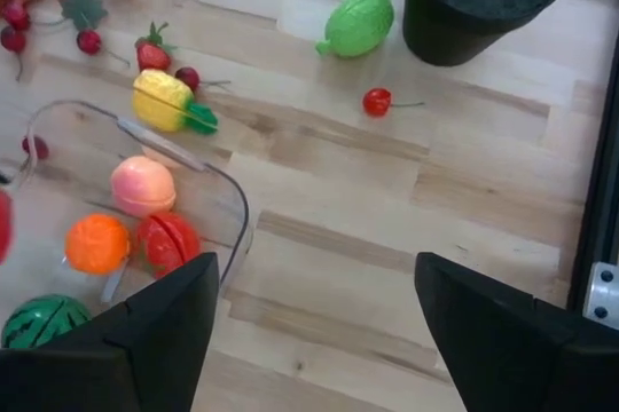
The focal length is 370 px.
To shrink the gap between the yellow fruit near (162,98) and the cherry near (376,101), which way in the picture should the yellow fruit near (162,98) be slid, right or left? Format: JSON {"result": "right"}
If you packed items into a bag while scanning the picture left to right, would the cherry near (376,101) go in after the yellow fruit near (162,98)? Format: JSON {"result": "yes"}
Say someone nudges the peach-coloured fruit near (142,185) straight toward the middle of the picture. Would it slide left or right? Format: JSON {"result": "right"}
